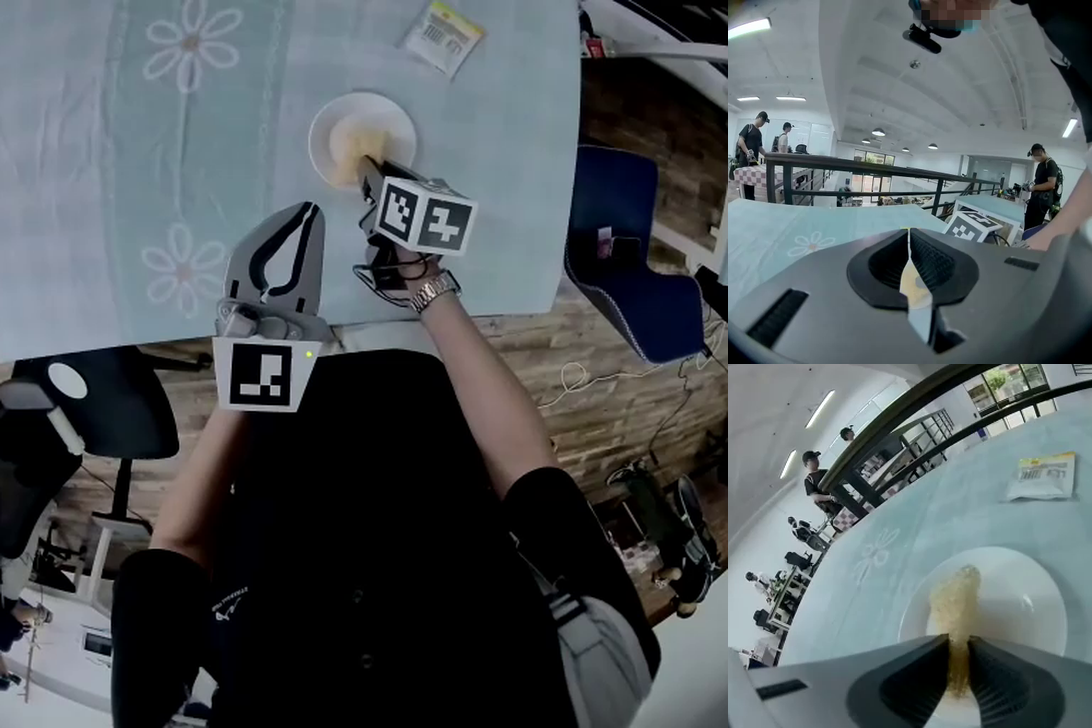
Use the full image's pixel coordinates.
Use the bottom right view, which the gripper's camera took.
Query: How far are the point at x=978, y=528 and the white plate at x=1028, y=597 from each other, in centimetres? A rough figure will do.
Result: About 12 centimetres.
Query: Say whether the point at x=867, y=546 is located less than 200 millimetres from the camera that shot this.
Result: No.
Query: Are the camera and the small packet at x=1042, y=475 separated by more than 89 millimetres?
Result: Yes.
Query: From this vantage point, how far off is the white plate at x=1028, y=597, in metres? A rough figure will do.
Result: About 0.10 metres.
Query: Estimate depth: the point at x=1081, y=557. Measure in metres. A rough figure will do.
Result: About 0.08 metres.
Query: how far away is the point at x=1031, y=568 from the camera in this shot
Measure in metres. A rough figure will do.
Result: About 0.11 metres.
